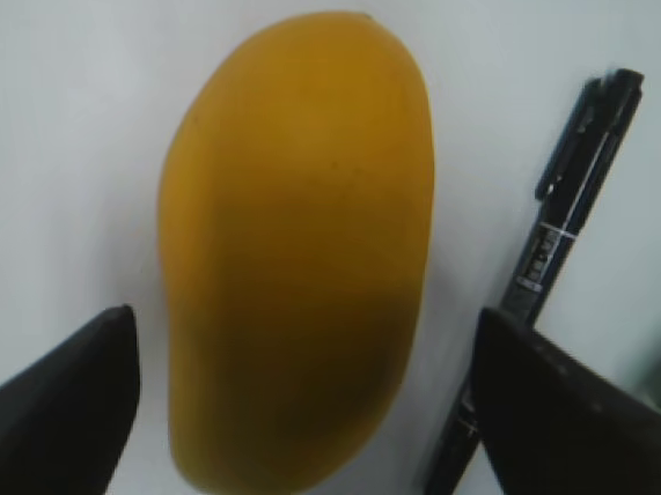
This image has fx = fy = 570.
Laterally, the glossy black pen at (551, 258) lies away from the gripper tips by 7.0 cm to the right.
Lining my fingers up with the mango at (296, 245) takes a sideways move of 0.1 cm to the left.
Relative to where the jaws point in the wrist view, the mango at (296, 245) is 2.5 cm up.
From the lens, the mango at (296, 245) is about 10.9 cm away.
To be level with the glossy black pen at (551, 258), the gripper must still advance 4.3 cm.
